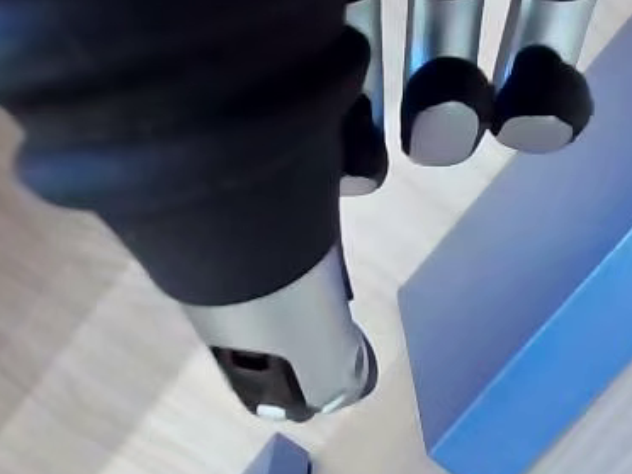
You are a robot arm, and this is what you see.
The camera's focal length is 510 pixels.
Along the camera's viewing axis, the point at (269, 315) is 7.3 cm out.
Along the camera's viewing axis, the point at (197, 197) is 5.7 cm out.
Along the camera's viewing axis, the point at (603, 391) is 21.8 cm out.
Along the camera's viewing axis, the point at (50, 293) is 40.3 cm out.
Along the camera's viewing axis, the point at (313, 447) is 44.8 cm out.
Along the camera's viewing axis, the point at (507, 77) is 12.0 cm out.
